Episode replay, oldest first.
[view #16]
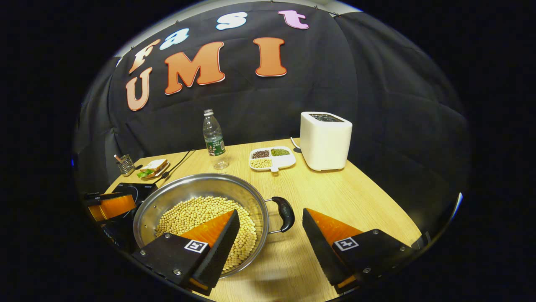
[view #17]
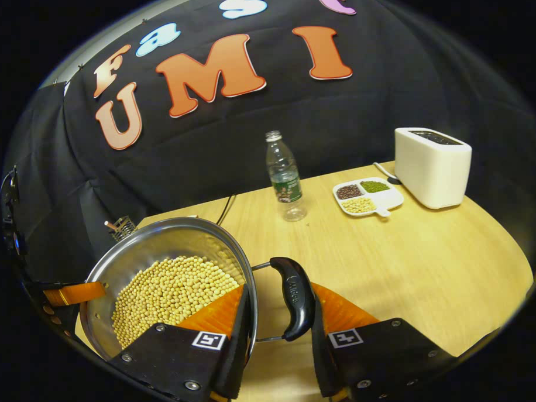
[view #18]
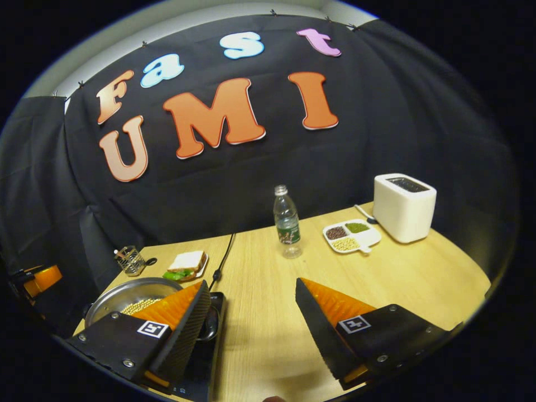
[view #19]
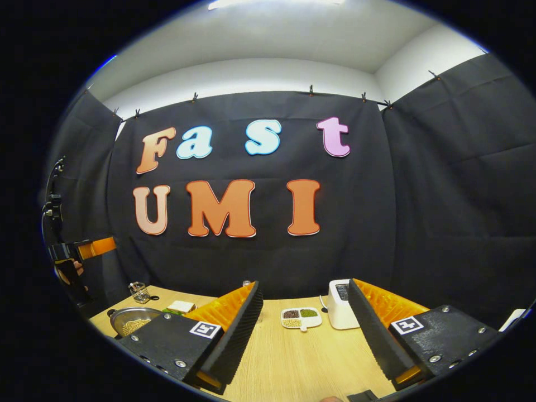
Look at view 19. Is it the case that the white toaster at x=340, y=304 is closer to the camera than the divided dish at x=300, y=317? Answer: Yes.
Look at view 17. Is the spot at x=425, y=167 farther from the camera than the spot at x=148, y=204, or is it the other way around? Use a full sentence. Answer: Of the spot at x=425, y=167 and the spot at x=148, y=204, the camera is farther from the spot at x=148, y=204.
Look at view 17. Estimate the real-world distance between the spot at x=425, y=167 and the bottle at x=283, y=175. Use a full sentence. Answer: The distance of the spot at x=425, y=167 from the bottle at x=283, y=175 is about 30.0 cm.
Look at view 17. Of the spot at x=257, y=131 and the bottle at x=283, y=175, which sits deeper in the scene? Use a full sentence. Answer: Between the spot at x=257, y=131 and the bottle at x=283, y=175, the greater distance from the camera belongs to the spot at x=257, y=131.
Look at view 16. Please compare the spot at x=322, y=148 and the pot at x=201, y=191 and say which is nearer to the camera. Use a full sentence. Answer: Of the spot at x=322, y=148 and the pot at x=201, y=191, nearest the camera position is the pot at x=201, y=191.
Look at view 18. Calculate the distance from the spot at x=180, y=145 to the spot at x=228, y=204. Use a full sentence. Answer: The real-world distance between the spot at x=180, y=145 and the spot at x=228, y=204 is approximately 33.7 cm.
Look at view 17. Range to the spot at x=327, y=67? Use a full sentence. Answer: The image puts the spot at x=327, y=67 at a depth of 46.2 cm.
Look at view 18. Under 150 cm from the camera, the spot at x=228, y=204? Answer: Yes.
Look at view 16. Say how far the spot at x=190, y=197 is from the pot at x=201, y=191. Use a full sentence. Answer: Taking depth into account, the spot at x=190, y=197 and the pot at x=201, y=191 are 3.4 cm apart.
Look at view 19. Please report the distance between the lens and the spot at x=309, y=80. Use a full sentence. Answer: From where the picture was taken, the spot at x=309, y=80 is about 100.5 cm away.
